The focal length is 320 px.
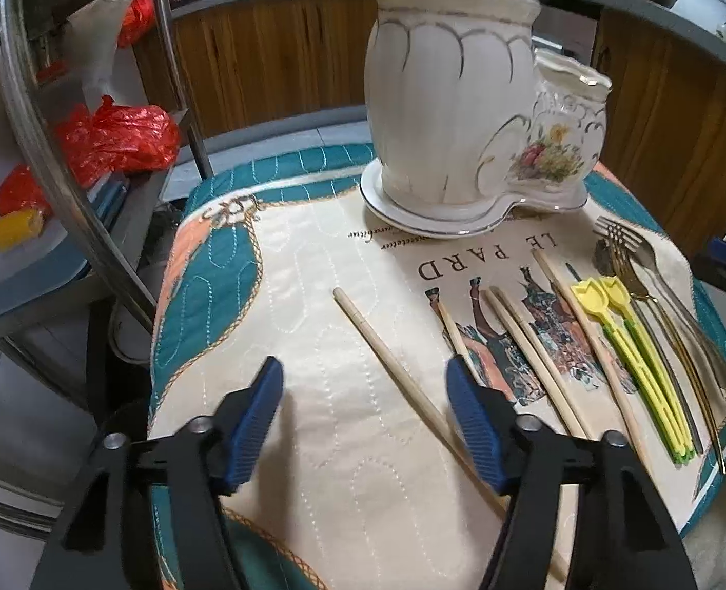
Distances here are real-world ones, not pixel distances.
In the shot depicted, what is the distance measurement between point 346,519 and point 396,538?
22mm

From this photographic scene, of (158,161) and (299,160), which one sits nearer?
(299,160)

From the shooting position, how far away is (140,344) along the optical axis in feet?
1.565

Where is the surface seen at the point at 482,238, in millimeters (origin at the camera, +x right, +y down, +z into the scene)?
(79, -37, 197)

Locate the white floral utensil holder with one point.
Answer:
[453, 102]

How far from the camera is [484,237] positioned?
198mm

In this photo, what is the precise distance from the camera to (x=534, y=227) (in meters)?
0.206

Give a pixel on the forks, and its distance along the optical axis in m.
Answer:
[629,270], 0.177 m

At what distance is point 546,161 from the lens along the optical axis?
15.8 centimetres

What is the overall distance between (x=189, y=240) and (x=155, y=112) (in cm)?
41.2

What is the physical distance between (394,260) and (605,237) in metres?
0.182

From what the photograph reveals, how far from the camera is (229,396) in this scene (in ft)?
0.303

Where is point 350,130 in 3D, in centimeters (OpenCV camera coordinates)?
(-6.0, -80.4, 140.2)

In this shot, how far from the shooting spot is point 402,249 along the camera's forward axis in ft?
0.631

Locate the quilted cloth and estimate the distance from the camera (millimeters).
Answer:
[315,308], 166 millimeters

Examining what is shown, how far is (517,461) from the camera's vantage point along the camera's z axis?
0.214 ft

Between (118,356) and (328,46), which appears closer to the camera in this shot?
(118,356)

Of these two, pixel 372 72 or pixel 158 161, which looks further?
pixel 158 161

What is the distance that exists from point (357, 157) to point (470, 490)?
240 millimetres

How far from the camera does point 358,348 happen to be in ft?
0.498

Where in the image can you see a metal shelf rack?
(58,154)
